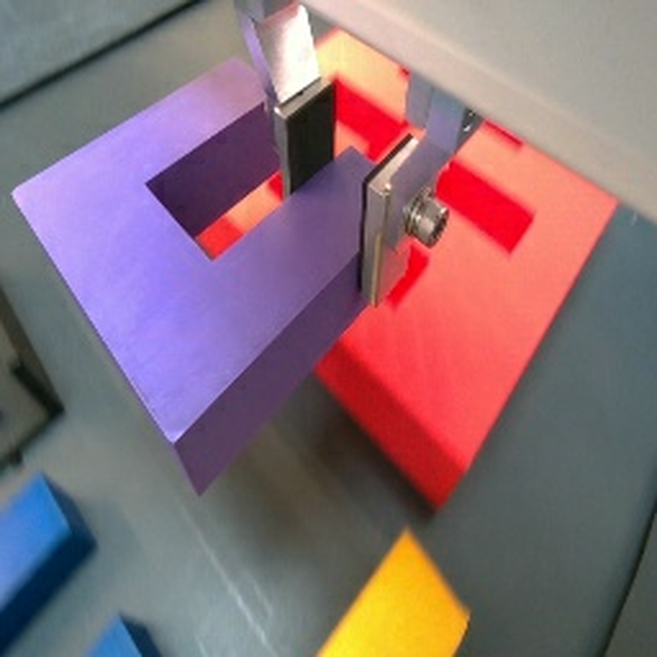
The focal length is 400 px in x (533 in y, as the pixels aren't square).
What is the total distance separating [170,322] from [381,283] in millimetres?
73

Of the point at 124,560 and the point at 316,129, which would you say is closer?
the point at 316,129

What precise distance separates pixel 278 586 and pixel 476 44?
198mm

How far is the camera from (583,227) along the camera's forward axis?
9.31 inches

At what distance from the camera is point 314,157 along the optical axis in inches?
6.41

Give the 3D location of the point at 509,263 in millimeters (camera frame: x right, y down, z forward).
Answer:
(106, -27, 224)

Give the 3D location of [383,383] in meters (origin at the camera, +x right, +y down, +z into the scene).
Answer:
(0.030, 0.020, 0.193)

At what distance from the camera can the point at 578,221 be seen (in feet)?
0.781

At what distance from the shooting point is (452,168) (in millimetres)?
267

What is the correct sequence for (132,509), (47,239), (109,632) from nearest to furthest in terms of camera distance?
(47,239) → (109,632) → (132,509)

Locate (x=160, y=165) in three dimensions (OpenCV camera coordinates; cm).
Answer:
(-6.6, -5.0, 16.4)

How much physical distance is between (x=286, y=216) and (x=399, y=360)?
0.264 feet

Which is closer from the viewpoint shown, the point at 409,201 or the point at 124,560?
the point at 409,201

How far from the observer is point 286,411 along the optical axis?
243 millimetres

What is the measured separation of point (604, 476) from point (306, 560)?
17.3 centimetres

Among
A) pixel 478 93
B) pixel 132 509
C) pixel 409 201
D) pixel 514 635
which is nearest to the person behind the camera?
pixel 478 93

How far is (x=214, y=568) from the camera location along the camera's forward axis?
20.5 cm

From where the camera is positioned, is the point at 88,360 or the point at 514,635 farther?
the point at 88,360

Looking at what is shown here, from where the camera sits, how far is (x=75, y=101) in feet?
1.234

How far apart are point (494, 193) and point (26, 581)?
0.295 meters

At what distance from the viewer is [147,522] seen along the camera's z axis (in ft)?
0.705

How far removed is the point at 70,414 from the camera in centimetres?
24.1

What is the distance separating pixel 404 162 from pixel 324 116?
4.8 cm
